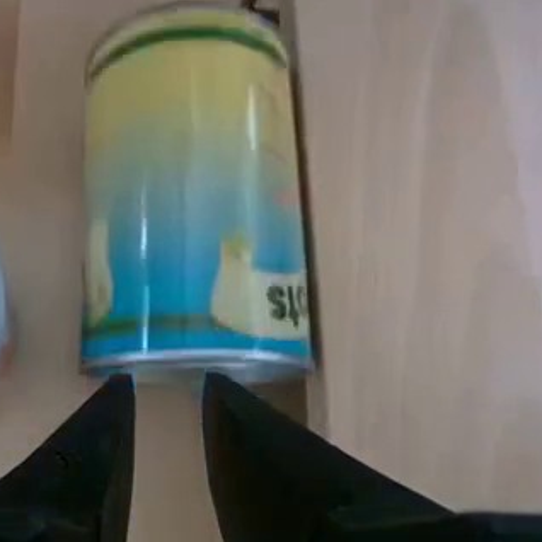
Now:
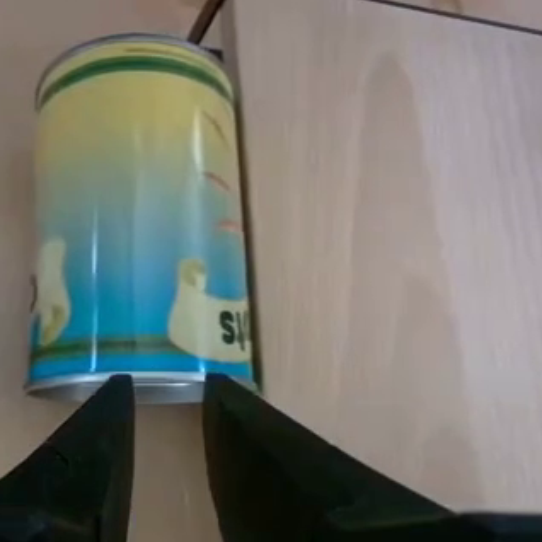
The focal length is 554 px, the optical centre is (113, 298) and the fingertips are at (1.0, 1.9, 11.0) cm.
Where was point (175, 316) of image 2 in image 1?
[218, 294]
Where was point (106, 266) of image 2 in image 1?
[156, 242]
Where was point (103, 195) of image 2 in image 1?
[152, 170]
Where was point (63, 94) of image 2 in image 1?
[112, 69]
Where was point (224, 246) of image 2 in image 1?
[278, 218]
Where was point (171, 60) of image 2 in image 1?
[221, 28]
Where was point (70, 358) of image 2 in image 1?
[121, 337]
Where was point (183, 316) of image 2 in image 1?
[228, 293]
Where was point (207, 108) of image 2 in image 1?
[259, 75]
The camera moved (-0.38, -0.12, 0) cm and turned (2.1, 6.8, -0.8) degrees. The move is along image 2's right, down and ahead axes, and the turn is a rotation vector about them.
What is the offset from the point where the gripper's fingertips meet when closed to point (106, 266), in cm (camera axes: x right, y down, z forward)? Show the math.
In image 1: (156, 242)
Lens distortion: small
Corrected for the turn = (156, 242) rotated by (-2.1, -6.8, 0.8) degrees = (91, 263)
Disparity in x = 91 - 106 = -15 px
Pixels from centre = 91 - 113 = -22 px
Depth = (focal length · move right - pixels from centre · move ahead) / disparity = (554 · (-0.38) - (-22) · 0) / (-15) = (-210.52 - 0) / (-15) = -210.52 / (-15) = 14.0 cm
Right of the camera = (x - centre x) · depth / focal length = (106 - 113) · 14.0 / 554 = -0.2 cm
Down from the camera = (y - centre y) · depth / focal length = (266 - 298) · 14.0 / 554 = -0.8 cm
Offset = (right, down, depth) - fingertips = (-0.2, -0.8, 14.0) - (1.0, 1.9, 11.0) = (-1.2, -2.7, 3.0) cm
Between the fingers? no
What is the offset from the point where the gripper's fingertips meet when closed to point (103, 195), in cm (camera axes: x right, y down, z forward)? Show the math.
In image 1: (152, 170)
Lens distortion: small
Corrected for the turn = (152, 170) rotated by (-2.1, -6.8, 0.8) degrees = (88, 192)
Disparity in x = 88 - 103 = -15 px
Pixels from centre = 88 - 113 = -25 px
Depth = (focal length · move right - pixels from centre · move ahead) / disparity = (554 · (-0.38) - (-25) · 0) / (-15) = (-210.52 - 0) / (-15) = -210.52 / (-15) = 14.0 cm
Right of the camera = (x - centre x) · depth / focal length = (103 - 113) · 14.0 / 554 = -0.3 cm
Down from the camera = (y - centre y) · depth / focal length = (195 - 298) · 14.0 / 554 = -2.6 cm
Offset = (right, down, depth) - fingertips = (-0.3, -2.6, 14.0) - (1.0, 1.9, 11.0) = (-1.3, -4.5, 3.0) cm
Between the fingers? no
